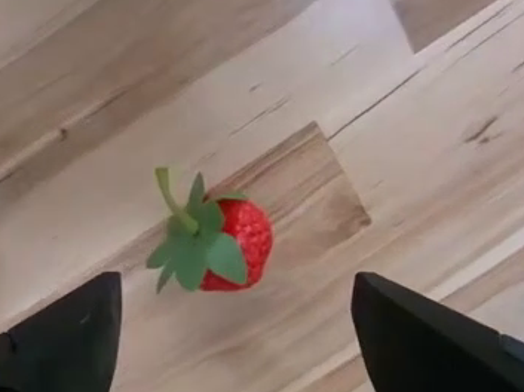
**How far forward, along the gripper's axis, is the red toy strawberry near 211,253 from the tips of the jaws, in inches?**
1.0 in.

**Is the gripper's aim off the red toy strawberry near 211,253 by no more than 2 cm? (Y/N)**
Y.

